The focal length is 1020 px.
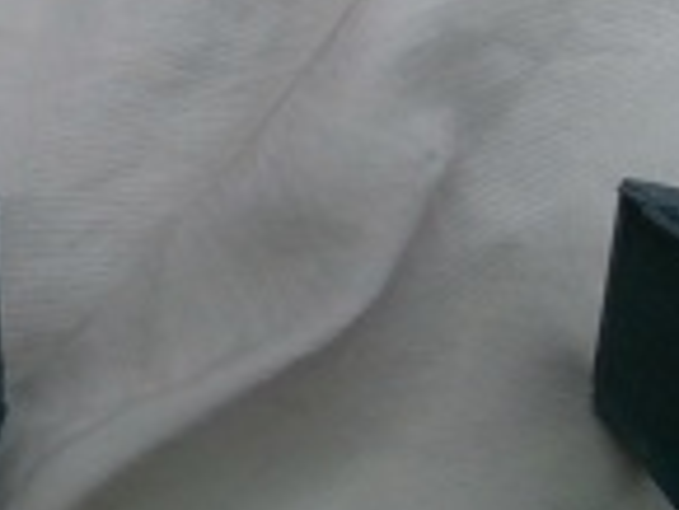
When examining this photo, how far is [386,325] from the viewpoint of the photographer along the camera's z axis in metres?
0.108

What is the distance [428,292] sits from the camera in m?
0.111

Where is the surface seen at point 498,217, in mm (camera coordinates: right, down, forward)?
(17, -4, 118)

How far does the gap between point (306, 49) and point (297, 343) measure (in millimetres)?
42

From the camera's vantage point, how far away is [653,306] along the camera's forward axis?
9.6cm

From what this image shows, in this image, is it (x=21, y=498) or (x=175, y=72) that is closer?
(x=21, y=498)

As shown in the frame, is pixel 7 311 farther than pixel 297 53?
No

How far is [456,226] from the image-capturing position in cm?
11.6

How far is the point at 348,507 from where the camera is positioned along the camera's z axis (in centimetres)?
9.8

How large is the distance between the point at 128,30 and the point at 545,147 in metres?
0.052

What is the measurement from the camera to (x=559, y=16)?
13.7cm

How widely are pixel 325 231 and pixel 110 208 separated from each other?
2.3 cm

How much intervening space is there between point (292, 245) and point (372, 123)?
18 millimetres

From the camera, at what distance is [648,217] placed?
0.095 meters

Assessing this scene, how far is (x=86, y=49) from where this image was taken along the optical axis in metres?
0.115

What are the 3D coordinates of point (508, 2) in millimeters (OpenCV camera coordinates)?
(21, -33, 134)

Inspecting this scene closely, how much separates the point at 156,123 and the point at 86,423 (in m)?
0.035

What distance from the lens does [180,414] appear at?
0.096m

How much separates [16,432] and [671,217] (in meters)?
0.063

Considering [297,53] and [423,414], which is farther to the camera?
[297,53]

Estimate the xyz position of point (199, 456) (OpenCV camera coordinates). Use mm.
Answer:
(-14, 19, 97)
